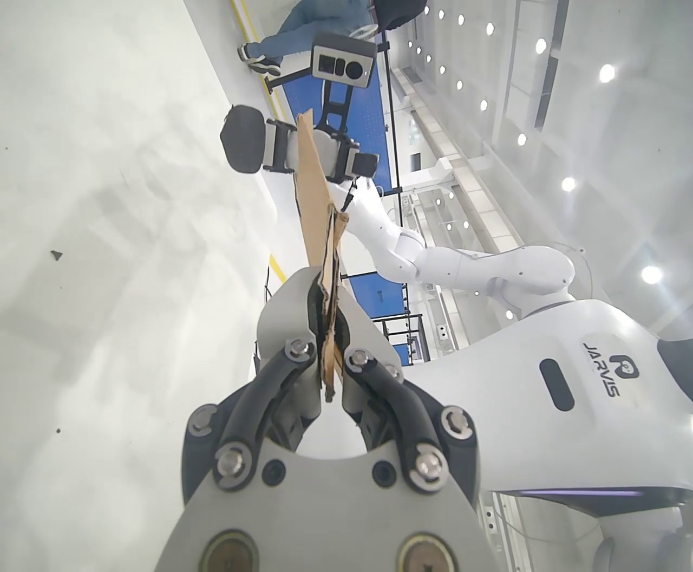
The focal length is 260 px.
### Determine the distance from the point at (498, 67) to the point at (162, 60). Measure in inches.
212.5 inches

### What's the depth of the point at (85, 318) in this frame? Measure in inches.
7.7 inches

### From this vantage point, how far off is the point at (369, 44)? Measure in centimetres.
25.0 centimetres

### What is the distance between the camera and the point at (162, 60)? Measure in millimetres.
313 millimetres

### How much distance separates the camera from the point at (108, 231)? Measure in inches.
8.9 inches

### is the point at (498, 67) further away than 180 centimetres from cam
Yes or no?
Yes

